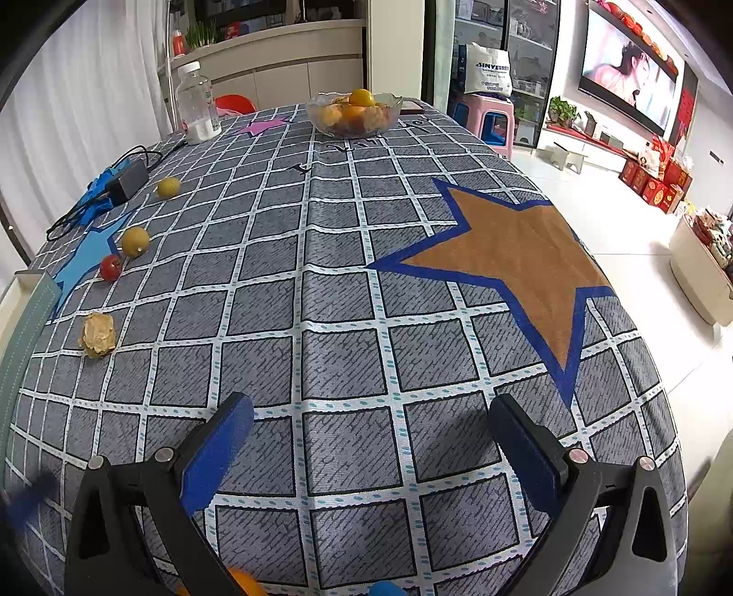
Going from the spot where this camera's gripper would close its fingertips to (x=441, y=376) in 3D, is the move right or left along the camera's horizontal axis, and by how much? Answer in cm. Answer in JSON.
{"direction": "right", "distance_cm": 3.1}

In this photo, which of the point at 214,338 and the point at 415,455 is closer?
the point at 415,455

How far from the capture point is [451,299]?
0.478 ft

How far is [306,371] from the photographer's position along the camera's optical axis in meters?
0.12

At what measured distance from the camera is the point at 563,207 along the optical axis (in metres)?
1.25

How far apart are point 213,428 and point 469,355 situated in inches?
4.38

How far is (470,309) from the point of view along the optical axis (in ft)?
0.46

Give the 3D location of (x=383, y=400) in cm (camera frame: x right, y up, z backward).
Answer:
(0.6, -3.6, -11.5)

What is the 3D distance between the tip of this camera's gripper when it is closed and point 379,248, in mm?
87

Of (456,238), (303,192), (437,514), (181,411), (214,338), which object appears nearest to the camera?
(437,514)

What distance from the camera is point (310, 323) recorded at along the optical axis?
0.14m

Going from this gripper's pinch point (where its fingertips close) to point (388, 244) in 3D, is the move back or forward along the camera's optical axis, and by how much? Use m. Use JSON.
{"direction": "forward", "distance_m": 0.044}

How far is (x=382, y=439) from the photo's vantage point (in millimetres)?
105

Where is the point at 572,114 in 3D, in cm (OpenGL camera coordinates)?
(170.7, 166.8, -146.0)

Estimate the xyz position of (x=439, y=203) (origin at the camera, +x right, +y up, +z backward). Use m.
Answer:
(0.054, 0.085, -0.203)

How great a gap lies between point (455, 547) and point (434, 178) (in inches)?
10.30

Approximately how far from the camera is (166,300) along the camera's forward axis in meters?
0.15

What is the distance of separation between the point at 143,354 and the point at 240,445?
0.09 metres

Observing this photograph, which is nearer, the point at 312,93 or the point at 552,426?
the point at 552,426

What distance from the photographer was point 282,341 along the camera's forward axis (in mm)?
131

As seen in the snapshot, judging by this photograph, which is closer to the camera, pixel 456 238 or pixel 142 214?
pixel 456 238

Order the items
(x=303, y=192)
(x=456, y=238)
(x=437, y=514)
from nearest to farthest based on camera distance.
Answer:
(x=437, y=514)
(x=456, y=238)
(x=303, y=192)

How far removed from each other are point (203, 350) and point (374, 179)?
0.629ft

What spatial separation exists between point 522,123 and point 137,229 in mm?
2333

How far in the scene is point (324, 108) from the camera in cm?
27.7

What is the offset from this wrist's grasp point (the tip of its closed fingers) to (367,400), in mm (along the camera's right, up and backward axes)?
(-2, 0, 14)

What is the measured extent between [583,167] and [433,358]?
283.1 cm
